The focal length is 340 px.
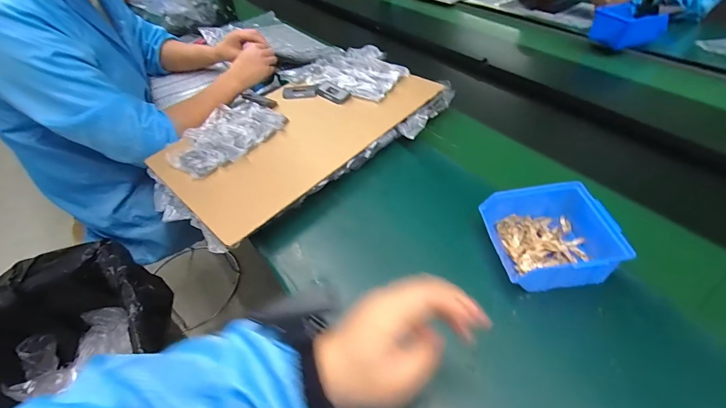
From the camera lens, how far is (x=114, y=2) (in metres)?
0.723

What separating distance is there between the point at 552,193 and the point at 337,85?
45.0 cm

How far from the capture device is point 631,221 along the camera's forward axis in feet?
1.589

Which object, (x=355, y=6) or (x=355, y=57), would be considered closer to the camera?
(x=355, y=57)

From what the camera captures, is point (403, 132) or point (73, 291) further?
point (73, 291)

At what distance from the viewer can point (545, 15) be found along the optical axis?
100.3 centimetres

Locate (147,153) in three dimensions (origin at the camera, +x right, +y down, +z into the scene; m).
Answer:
(-0.402, -0.095, 0.635)

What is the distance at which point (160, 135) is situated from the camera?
642 millimetres

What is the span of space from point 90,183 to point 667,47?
1.612 m

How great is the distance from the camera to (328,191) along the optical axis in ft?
1.859

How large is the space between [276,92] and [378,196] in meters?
0.350

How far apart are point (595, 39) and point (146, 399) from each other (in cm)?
111.1

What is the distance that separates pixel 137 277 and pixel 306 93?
0.515 m

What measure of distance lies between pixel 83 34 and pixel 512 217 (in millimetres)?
754

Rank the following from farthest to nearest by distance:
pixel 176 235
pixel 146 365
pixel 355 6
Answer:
pixel 355 6, pixel 176 235, pixel 146 365

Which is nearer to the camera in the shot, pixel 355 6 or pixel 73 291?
pixel 73 291

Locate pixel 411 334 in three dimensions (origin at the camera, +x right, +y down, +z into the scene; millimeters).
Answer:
(38, 101, 266)

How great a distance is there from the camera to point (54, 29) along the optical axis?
521mm

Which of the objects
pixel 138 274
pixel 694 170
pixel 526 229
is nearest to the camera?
pixel 526 229

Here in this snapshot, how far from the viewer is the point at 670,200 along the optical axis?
635 millimetres

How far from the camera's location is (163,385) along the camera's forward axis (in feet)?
0.929

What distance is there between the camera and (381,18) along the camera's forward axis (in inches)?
62.55

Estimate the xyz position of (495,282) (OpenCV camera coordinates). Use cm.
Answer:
(16.9, 10.1, 43.5)
